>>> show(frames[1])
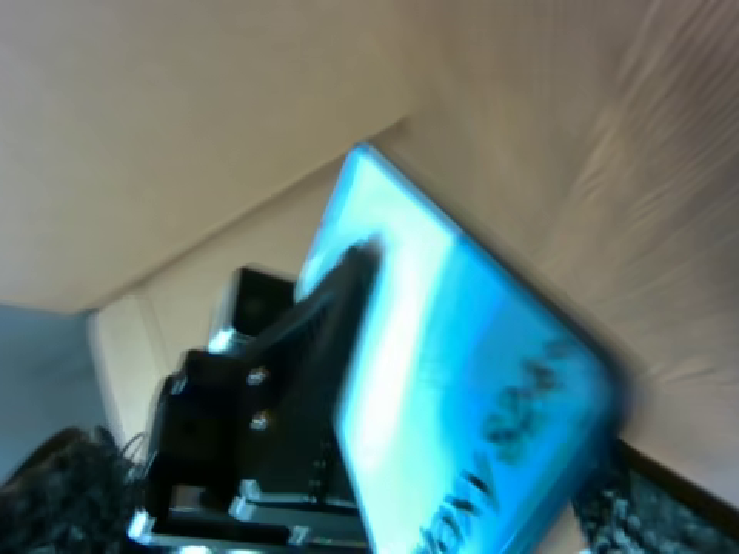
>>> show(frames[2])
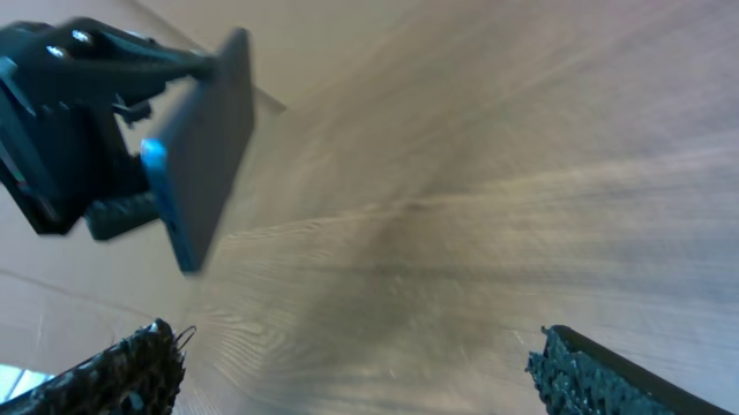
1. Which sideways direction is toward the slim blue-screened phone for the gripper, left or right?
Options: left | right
left
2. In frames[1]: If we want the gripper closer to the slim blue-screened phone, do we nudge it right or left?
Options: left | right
right
